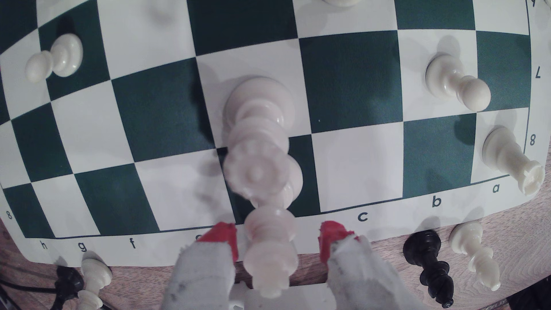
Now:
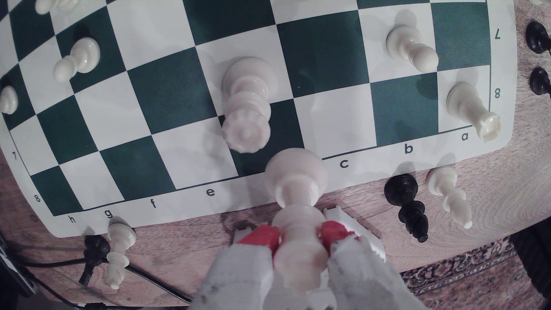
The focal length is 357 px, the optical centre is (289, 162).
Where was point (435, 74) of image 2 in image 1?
[474, 115]
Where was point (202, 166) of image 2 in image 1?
[192, 207]
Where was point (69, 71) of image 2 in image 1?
[43, 70]
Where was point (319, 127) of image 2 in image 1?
[339, 171]
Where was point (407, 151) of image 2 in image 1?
[435, 204]
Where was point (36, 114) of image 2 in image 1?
[11, 119]
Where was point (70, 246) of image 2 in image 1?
[42, 272]
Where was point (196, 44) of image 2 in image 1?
[197, 54]
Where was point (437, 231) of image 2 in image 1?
hidden
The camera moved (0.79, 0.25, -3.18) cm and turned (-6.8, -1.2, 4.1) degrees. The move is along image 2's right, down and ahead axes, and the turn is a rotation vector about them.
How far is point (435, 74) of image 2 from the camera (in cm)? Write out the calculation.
Same point in image 1: (474, 115)
Lens distortion: too large to triangulate
Depth by eye ≈ 16.0 cm
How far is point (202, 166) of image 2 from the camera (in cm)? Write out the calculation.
Same point in image 1: (192, 207)
Lens distortion: small
With the camera's turn undone = (192, 207) rotated by (6.8, 1.2, -4.1) degrees = (203, 171)
Shift in y = 171 - 166 = 5 px, too small to triangulate
Depth by eye ≈ 18.1 cm
